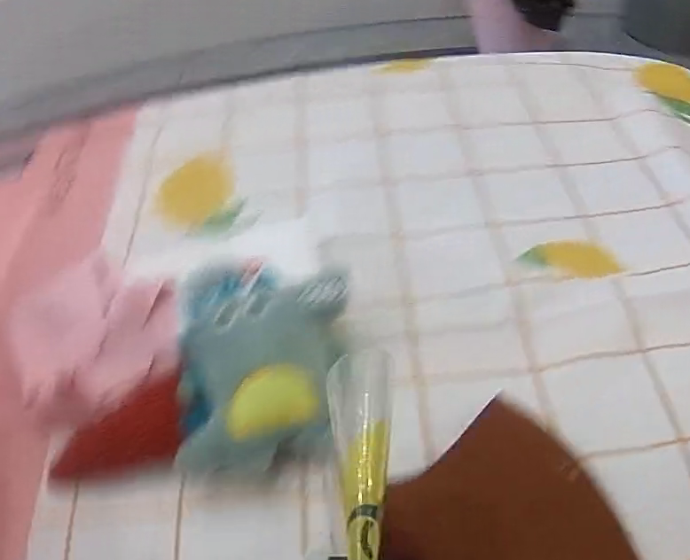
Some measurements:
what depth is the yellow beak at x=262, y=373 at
238 millimetres
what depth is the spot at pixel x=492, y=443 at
232 millimetres
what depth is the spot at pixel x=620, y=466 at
222 millimetres
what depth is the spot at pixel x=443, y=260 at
314 millimetres
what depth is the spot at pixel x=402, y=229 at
335 millimetres
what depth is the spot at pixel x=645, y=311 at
273 millimetres
